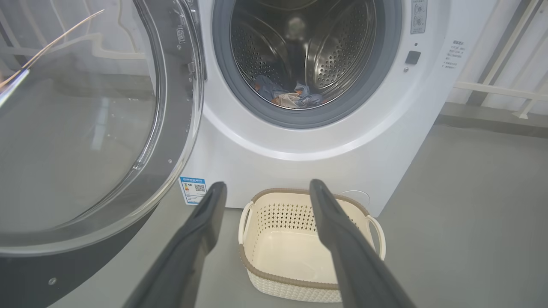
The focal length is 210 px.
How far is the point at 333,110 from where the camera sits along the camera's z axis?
0.433 m

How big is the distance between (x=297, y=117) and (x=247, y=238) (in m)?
0.276

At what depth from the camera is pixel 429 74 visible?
37.1 centimetres

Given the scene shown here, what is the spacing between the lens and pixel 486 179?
0.782 metres

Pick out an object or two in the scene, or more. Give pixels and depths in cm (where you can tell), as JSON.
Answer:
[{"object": "open door", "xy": [85, 141]}, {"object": "basket", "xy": [299, 244], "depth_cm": 55.4}]

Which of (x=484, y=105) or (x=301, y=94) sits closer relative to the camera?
(x=301, y=94)

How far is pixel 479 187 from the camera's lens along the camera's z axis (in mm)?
743

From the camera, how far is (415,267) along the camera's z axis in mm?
497

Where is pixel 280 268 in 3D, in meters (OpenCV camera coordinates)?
(0.015, 0.286, 0.500)

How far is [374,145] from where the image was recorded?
18.17 inches

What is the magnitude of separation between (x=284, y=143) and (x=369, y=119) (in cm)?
19.0

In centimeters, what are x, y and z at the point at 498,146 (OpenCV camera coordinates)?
(112.6, -1.8, 100.0)

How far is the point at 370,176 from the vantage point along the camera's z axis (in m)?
0.516

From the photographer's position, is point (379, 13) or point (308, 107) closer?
point (379, 13)

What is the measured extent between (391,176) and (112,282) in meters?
0.685

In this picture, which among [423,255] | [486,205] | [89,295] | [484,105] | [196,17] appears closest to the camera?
[196,17]

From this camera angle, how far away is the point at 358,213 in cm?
49.8

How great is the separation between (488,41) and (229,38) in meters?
1.427
